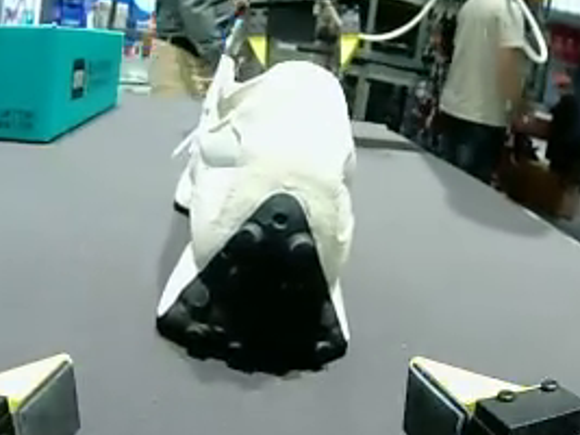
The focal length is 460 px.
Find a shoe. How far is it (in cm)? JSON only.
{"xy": [250, 301], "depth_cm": 18.3}
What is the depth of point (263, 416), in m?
0.16
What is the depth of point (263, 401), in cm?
17.2
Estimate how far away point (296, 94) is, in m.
0.19
